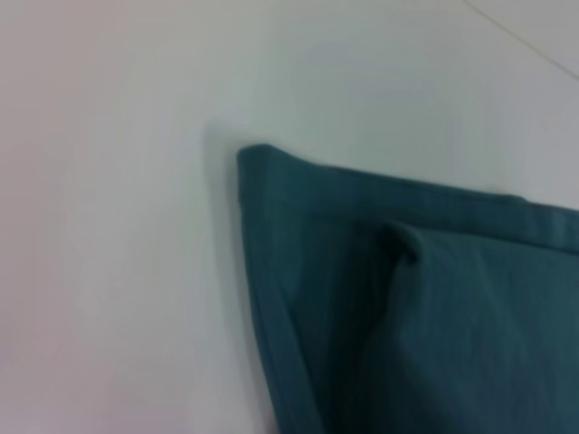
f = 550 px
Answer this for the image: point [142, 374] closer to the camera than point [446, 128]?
yep
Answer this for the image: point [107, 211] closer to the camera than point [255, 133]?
yep
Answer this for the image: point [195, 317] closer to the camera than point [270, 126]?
yep
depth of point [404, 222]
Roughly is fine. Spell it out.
twenty-five centimetres
